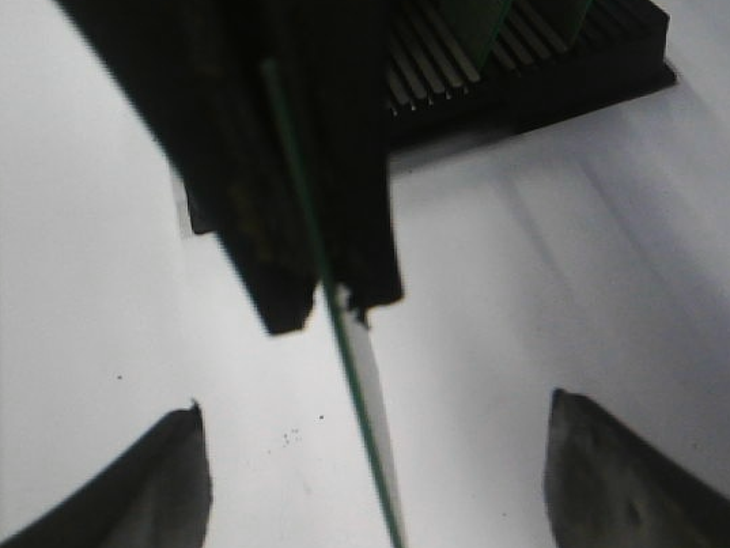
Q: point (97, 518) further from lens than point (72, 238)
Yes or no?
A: No
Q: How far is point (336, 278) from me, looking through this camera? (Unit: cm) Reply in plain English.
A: 7.9 cm or so.
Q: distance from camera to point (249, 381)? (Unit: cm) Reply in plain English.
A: Estimated at 29.9 cm.
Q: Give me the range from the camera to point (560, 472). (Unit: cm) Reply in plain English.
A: The camera is 10.6 cm from point (560, 472).
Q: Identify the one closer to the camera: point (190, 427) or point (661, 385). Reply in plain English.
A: Point (190, 427) is nearer the lens.
